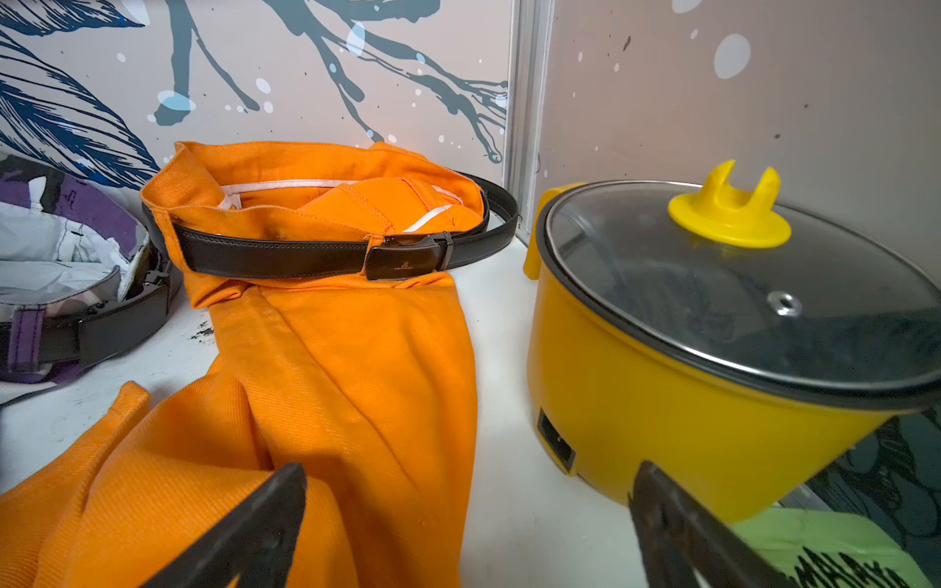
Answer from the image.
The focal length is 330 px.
Operator: If the next step is backing off from the belt at x=409, y=256, which way, left or right in the camera image, should the gripper head?
Robot: right
Operator: Which side should I shove the yellow pot at x=632, y=401 from, right or left, so it slides out of the frame across the more distant side edge?
Robot: right
